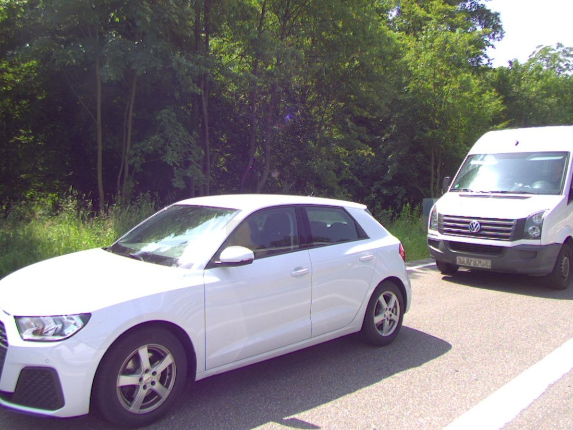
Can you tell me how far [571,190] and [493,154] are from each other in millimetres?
1543

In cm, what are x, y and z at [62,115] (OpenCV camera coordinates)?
(-802, -343, 1614)

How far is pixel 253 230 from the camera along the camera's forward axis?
4.21 meters

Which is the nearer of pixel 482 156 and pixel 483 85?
pixel 482 156

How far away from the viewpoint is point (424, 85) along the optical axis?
105 feet

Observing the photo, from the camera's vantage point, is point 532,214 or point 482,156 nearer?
point 532,214

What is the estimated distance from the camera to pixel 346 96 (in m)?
19.8

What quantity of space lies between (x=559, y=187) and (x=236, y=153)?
12388mm

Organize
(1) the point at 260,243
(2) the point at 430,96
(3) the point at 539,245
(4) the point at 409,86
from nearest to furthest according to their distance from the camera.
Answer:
(1) the point at 260,243 → (3) the point at 539,245 → (4) the point at 409,86 → (2) the point at 430,96

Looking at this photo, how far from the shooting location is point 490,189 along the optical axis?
8.22 metres

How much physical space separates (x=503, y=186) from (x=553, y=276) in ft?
5.01

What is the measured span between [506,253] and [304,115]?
44.4 ft

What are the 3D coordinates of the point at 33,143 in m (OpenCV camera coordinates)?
(-8.25, -2.22, 14.68)

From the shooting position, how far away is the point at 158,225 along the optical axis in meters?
4.45

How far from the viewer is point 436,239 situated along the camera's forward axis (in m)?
8.29

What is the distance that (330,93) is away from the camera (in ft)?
65.2

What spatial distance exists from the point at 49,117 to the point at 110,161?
6.16 meters

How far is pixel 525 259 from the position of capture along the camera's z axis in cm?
732

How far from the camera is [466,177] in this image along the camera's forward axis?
9.15 meters

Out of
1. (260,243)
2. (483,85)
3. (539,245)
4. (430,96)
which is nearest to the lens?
(260,243)

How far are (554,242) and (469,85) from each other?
76.9 ft

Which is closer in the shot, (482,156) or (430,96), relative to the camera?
(482,156)

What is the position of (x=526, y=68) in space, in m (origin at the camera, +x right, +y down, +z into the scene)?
(20.05, -11.93, 41.92)
